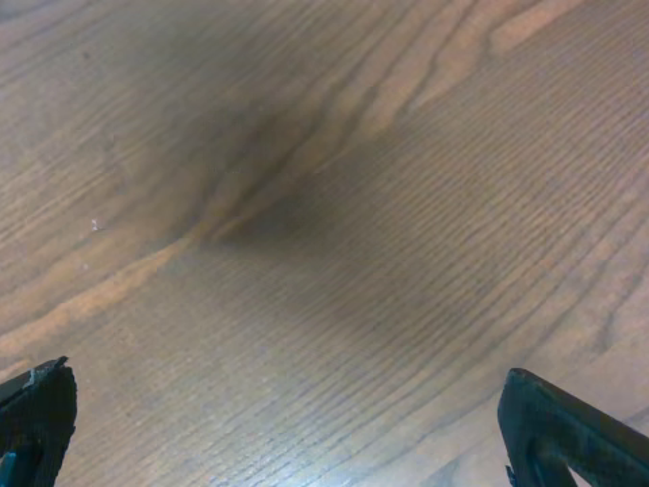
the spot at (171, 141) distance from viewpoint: 12 inches
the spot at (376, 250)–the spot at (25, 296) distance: 9 inches
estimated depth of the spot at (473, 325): 10 inches
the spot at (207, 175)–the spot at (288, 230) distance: 3 inches
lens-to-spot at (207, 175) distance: 11 inches
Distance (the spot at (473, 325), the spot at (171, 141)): 9 inches
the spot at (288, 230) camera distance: 11 inches
